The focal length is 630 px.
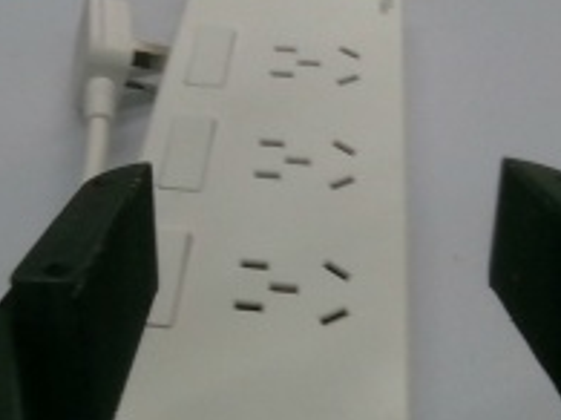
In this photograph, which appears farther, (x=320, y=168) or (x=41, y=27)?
(x=41, y=27)

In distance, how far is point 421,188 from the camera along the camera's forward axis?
0.223m

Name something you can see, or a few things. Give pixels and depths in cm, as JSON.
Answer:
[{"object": "white plug", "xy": [116, 64], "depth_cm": 21.9}, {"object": "power strip", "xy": [300, 243], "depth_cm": 18.3}]

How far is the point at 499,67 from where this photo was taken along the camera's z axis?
0.836 ft

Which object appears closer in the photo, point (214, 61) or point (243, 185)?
point (243, 185)

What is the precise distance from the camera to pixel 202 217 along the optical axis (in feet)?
0.616

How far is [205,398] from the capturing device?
160 mm

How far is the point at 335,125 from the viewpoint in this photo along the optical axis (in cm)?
20.7

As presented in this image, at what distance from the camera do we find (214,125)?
0.206 meters

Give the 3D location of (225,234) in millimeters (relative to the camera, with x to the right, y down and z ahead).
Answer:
(-16, 7, 185)

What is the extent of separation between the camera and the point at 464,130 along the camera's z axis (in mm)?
237

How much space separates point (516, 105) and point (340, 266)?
11.4 centimetres

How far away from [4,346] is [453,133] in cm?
19.9

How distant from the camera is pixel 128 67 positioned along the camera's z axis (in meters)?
0.221

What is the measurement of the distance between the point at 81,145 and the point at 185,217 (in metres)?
0.070

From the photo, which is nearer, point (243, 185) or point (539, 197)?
point (539, 197)

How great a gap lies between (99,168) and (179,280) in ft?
0.177

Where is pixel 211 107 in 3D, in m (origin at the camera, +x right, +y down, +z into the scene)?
(-0.024, -0.035, 0.211)
